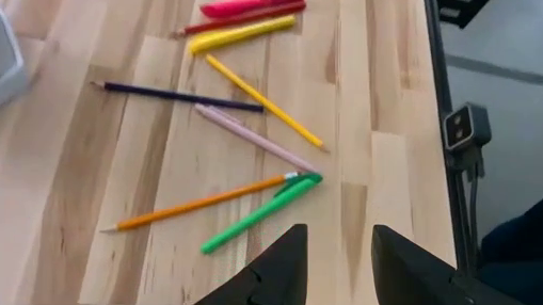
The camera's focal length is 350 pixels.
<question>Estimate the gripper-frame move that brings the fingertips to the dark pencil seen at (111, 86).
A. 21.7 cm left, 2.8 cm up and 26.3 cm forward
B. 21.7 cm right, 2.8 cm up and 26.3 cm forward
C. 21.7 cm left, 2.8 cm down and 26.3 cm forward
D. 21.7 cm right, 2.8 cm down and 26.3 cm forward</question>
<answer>A.</answer>
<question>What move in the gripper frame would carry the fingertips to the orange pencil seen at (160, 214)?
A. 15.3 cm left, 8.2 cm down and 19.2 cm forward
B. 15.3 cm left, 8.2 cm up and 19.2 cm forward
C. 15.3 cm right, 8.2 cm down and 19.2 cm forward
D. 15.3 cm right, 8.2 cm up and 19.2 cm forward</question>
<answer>A.</answer>
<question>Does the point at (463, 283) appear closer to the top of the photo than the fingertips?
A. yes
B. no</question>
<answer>B.</answer>
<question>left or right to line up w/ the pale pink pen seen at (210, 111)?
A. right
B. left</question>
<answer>B.</answer>
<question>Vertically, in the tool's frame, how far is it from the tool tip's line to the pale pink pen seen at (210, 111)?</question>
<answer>0.1 cm up.</answer>
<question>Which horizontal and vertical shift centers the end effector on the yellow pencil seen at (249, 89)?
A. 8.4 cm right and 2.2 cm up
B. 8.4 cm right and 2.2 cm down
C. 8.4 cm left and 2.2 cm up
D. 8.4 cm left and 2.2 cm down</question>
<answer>C.</answer>
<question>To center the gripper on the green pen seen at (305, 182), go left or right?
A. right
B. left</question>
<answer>B.</answer>
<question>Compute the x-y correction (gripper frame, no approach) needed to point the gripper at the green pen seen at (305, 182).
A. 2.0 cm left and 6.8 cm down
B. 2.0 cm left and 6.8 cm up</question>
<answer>A.</answer>
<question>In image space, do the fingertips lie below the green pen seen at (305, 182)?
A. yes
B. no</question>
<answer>A.</answer>
